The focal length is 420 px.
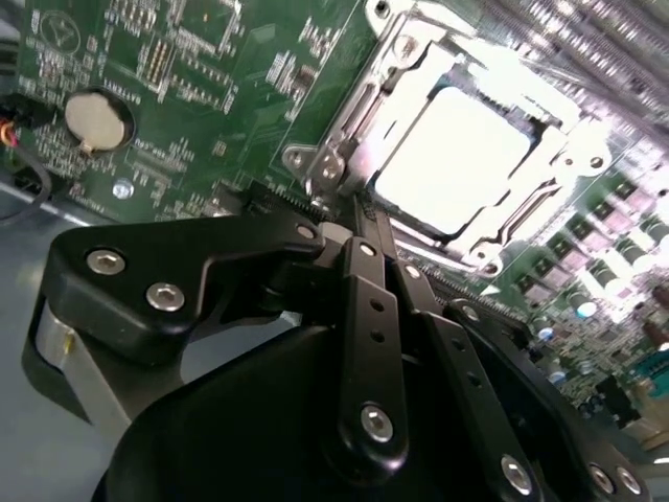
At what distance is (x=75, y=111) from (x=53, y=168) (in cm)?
3.2

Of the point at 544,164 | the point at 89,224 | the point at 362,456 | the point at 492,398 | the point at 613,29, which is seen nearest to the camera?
the point at 362,456

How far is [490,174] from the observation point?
147 mm

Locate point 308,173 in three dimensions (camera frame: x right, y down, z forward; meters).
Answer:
(-0.009, -0.027, 0.153)

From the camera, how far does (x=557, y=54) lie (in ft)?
0.425

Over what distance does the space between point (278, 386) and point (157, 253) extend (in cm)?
3.6

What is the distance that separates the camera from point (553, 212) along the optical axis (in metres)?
0.162

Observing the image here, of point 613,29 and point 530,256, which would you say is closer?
point 613,29

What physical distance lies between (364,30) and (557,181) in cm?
8.7

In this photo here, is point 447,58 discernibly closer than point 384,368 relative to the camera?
No

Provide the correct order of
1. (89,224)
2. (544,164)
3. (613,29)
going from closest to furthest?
(613,29), (544,164), (89,224)

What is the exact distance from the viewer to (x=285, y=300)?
0.111 metres

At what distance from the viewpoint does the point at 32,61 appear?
0.138 metres

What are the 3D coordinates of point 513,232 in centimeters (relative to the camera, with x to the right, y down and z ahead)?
(7.0, -0.6, 16.1)

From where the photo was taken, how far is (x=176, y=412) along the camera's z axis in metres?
0.060

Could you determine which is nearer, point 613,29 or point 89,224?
point 613,29

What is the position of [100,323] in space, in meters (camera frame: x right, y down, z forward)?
(-0.039, 0.013, 0.070)

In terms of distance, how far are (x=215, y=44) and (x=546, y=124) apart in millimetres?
113

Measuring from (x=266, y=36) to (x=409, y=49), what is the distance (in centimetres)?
4.6

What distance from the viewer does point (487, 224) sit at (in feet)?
0.522

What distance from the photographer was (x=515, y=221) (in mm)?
161

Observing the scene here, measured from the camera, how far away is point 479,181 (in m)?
0.148

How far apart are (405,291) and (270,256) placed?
3.9 centimetres
